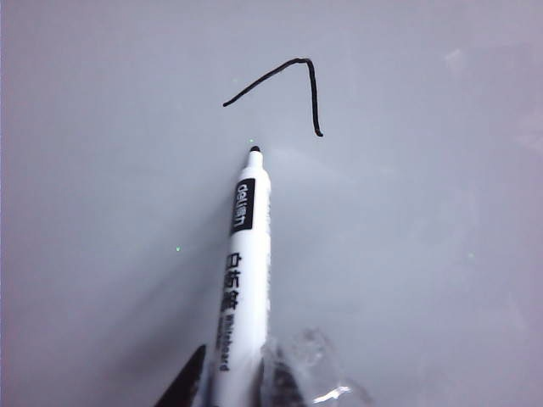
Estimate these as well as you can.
- Depth estimate for pixel x=413, y=95, please. Answer in centimeters. A rough figure will do.
= 15
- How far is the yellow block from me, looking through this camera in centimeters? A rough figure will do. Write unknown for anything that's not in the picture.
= unknown
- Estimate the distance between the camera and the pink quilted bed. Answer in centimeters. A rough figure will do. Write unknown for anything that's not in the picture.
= unknown
- Farther one, pixel x=198, y=389 or pixel x=490, y=191?
= pixel x=490, y=191
- Find a slim white cylindrical marker pen. Give the pixel, then the depth in centimeters. Write unknown for anything that's not in the picture.
= x=242, y=281, 12 cm
